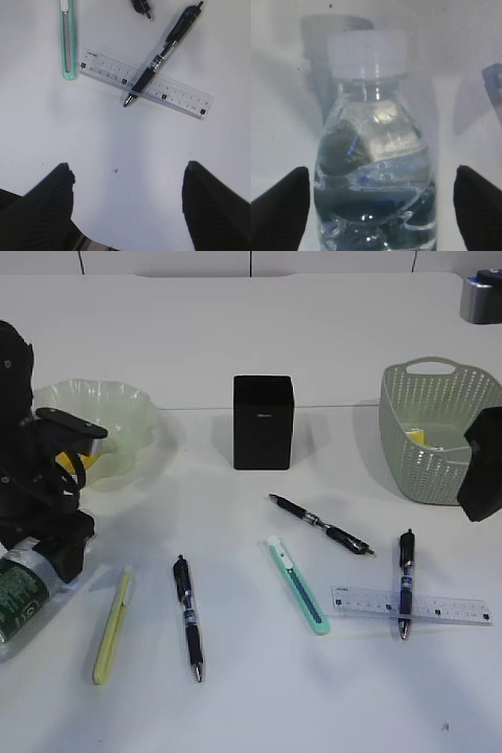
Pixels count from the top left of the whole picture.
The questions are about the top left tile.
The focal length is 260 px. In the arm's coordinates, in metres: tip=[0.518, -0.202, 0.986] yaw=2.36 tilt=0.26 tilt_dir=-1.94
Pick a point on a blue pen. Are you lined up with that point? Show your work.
Blue pen: pixel (161, 55)
Where the gripper would land: (139, 107)
Error right in the picture ≈ 0.025 m
Error up in the picture ≈ 0.061 m
Picture right, in the arm's axes = (cos(yaw), sin(yaw)) = (cos(2.36), sin(2.36)) = (-0.710, 0.704)
Picture up, in the arm's axes = (-sin(yaw), cos(yaw)) = (-0.704, -0.710)
Move = error right × picture right + error up × picture up = 0.025 × (-0.710, 0.704) + 0.061 × (-0.704, -0.710) = (-0.061, -0.026) m
Goal = tip + move = (0.518, -0.202) + (-0.061, -0.026) = (0.457, -0.228) m
Distance to move = √((-0.061)² + (-0.026)²) = 0.066 m
Lined up (within 0.02 m)? 0.066 ≥ 0.02, so no
